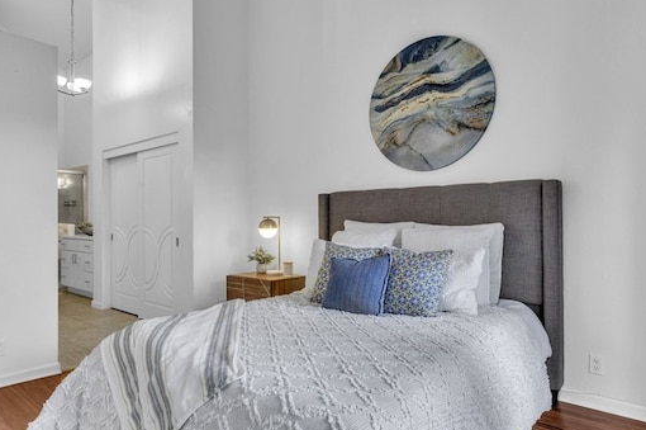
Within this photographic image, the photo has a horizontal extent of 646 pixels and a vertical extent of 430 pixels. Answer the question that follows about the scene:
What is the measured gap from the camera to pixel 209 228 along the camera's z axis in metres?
4.04

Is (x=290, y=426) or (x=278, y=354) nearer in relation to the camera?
(x=290, y=426)

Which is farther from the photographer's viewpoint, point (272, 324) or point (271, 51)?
point (271, 51)

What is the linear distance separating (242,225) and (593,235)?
3042 millimetres

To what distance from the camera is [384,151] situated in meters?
3.35

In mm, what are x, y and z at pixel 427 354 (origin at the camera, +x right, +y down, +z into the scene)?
(379, 510, 1525)

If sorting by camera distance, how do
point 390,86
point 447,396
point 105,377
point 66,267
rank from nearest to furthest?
1. point 447,396
2. point 105,377
3. point 390,86
4. point 66,267

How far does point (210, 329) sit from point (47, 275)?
6.80 feet

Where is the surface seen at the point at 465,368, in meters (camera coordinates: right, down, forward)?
(0.52, 0.57, 1.55)

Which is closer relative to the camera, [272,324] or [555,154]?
[272,324]

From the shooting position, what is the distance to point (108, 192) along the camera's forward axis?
5186 mm

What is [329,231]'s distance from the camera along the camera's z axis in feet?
11.7

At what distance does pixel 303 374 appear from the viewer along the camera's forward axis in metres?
1.32

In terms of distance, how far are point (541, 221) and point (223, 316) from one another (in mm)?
1950

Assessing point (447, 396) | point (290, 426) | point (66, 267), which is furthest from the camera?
point (66, 267)

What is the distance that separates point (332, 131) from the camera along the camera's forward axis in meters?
3.70

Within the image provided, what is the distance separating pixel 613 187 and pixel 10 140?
3878mm

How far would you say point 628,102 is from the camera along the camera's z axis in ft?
7.95

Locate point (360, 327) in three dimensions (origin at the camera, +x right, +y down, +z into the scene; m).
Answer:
(0.17, 0.51, 1.89)

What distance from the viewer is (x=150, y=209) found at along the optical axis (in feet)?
15.2

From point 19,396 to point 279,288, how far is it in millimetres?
1922

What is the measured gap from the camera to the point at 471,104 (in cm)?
293

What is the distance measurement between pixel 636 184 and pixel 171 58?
3.97 meters
